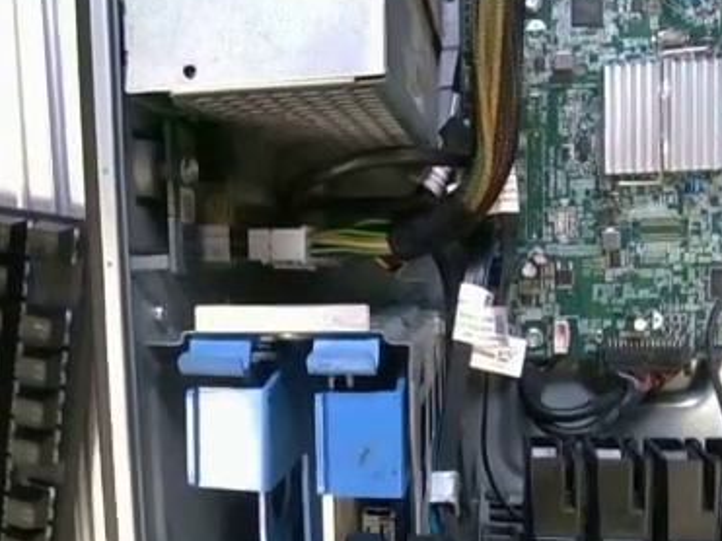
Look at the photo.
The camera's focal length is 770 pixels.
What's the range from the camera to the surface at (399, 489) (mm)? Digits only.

186

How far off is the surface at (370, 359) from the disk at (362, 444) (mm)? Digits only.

22

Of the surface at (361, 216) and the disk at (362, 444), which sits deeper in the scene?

surface at (361, 216)

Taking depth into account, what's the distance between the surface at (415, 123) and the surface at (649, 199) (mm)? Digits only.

113

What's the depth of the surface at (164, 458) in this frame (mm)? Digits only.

200

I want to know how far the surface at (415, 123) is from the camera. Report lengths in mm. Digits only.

249

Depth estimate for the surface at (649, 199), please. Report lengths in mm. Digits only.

306

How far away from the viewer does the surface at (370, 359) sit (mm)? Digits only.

183

